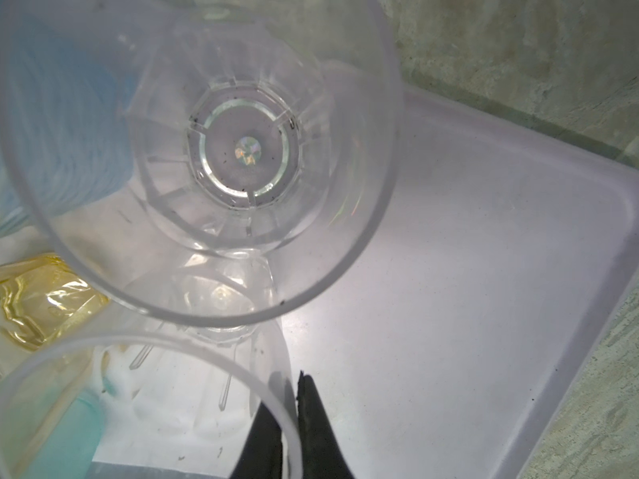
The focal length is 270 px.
the frosted tumbler @ [255, 97] sideways distance from gripper: Left 15 millimetres
the frosted tumbler @ [255, 97] distance along gripper axis: 90 millimetres
the frosted tumbler @ [255, 97] vertical offset from gripper line, end-effector frame: Up 85 millimetres
